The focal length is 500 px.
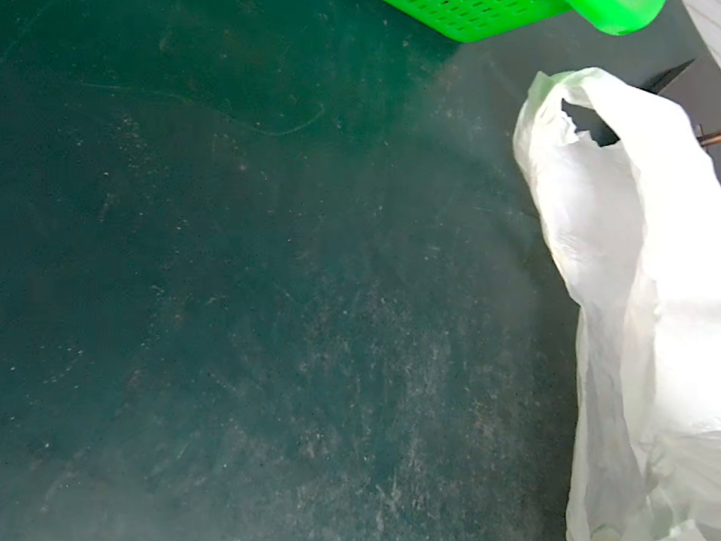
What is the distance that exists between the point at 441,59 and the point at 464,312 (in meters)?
0.137

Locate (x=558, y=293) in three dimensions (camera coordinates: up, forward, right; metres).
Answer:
(-0.015, 0.350, 0.133)

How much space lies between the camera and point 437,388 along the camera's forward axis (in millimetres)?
273

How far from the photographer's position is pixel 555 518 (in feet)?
1.059

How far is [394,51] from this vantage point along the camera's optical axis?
28.2 cm

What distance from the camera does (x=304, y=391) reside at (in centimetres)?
22.3

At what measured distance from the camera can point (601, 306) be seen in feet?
1.096

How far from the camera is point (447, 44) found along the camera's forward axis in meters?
0.309

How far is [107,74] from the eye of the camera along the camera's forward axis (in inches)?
7.43

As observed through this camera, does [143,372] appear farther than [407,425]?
No

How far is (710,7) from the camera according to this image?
1.781 ft

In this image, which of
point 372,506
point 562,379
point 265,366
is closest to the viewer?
point 265,366

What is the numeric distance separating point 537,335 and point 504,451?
0.074 metres

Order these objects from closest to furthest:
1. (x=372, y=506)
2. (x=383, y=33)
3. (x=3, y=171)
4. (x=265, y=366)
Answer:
(x=3, y=171) < (x=265, y=366) < (x=372, y=506) < (x=383, y=33)

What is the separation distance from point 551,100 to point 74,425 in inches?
10.69

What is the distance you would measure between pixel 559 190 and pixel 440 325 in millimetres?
112

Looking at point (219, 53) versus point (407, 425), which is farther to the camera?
point (407, 425)

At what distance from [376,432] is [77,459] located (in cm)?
13.2

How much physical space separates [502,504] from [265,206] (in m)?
0.211

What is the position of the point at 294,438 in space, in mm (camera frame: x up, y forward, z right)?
(-70, 217, -30)

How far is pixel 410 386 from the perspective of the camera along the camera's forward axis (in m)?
0.262

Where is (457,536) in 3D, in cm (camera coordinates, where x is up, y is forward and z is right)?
(-13.5, 27.0, 5.2)

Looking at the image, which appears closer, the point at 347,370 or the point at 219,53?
the point at 219,53
